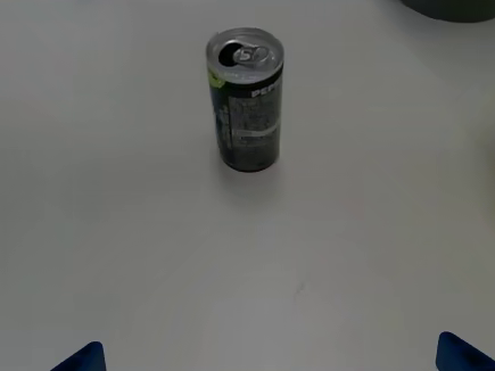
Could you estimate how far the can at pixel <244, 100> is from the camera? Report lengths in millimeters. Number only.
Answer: 294
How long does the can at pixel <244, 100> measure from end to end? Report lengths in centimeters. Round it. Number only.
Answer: 11
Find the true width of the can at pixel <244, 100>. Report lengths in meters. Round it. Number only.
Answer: 0.05
